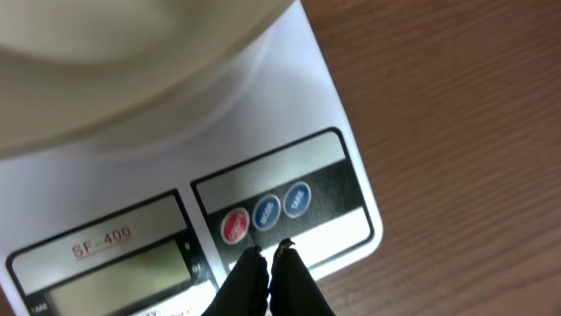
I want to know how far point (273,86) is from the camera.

5.4 inches.

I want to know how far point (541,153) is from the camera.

7.2 inches.

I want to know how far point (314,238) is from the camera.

5.6 inches.

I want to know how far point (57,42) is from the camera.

4.3 inches.

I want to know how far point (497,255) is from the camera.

6.9 inches.

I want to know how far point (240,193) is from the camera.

5.2 inches.

